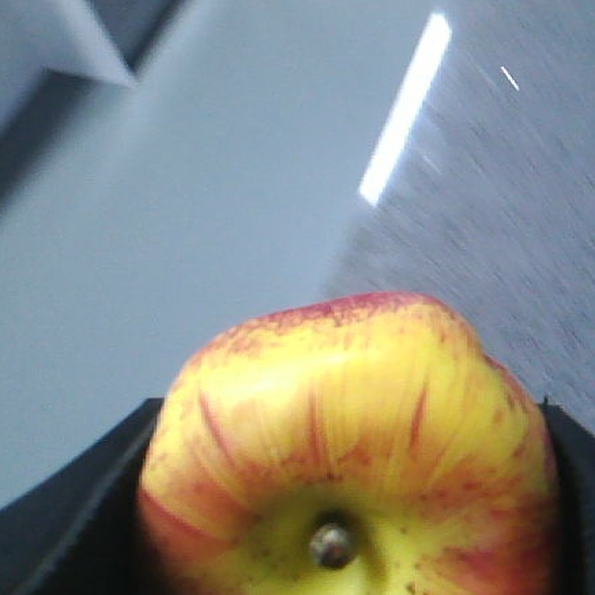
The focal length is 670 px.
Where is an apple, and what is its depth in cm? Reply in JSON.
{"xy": [349, 473], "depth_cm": 8.7}
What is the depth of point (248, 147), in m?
1.729
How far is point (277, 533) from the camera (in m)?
0.090
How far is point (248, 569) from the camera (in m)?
0.090
